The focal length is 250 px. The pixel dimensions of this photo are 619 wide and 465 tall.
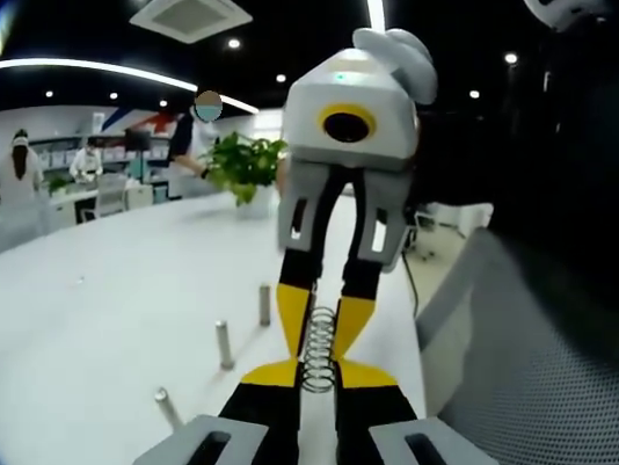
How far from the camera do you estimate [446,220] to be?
4.213 meters

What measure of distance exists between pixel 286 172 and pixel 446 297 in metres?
0.264

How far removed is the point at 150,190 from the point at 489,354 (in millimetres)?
3478

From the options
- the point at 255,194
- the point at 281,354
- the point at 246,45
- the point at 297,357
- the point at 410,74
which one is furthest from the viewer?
the point at 246,45

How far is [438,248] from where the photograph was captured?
3481 millimetres

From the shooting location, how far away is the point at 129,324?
252mm

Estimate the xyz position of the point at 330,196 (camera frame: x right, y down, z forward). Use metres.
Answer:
(0.014, -0.024, 0.163)

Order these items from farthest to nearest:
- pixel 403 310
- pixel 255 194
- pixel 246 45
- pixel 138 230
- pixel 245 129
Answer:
pixel 245 129, pixel 246 45, pixel 255 194, pixel 138 230, pixel 403 310

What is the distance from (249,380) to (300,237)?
0.089 metres

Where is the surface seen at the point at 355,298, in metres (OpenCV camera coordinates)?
(0.026, 0.038, 0.137)

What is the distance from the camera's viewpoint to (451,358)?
21.3 cm

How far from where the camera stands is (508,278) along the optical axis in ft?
0.595

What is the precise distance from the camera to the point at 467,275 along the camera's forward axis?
0.833ft

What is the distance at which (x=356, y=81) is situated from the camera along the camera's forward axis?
95 mm

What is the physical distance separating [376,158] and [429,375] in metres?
0.259

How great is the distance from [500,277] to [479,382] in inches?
4.28

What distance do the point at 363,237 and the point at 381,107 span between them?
7.6 cm

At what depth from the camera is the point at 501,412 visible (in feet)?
0.353

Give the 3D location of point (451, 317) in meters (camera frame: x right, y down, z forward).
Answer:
(0.176, 0.104, 0.255)

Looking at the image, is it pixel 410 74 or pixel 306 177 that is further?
pixel 306 177

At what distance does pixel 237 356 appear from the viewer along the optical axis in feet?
0.781

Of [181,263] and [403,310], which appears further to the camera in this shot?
[181,263]

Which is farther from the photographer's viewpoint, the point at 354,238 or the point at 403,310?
the point at 403,310
